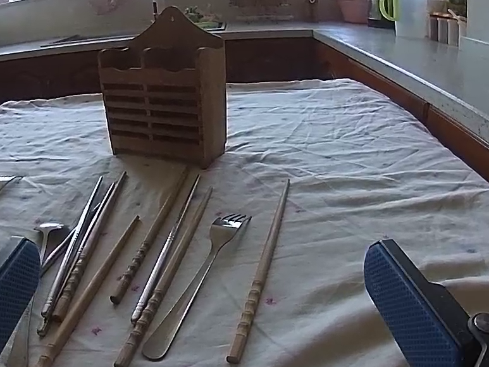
Q1. Estimate the distance between the camera and the fork located at (200, 279). Give it in mm. Number only.
A1. 267

Q2. Can you tell how far the slatted wooden utensil holder located at (165, 102) is from the camera in mm? Number only.
A2. 448

Q3. How wide must the gripper open to fit around the slatted wooden utensil holder located at (165, 102) in mm? Number only.
A3. 157

